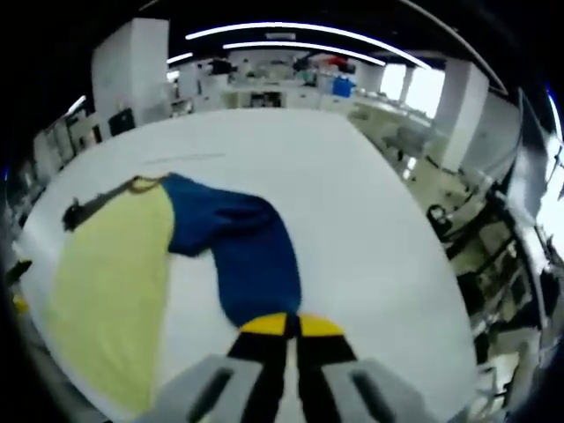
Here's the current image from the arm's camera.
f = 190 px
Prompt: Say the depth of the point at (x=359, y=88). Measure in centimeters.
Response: 413.3 cm or so.

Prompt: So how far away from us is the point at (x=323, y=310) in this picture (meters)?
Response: About 0.192 m.

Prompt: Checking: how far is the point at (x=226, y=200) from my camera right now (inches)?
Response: Looks like 11.1 in.

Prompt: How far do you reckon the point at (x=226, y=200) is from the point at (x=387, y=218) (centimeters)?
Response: roughly 27.9 cm

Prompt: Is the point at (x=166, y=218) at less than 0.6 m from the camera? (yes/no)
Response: yes

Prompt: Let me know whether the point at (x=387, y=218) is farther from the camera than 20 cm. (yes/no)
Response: yes

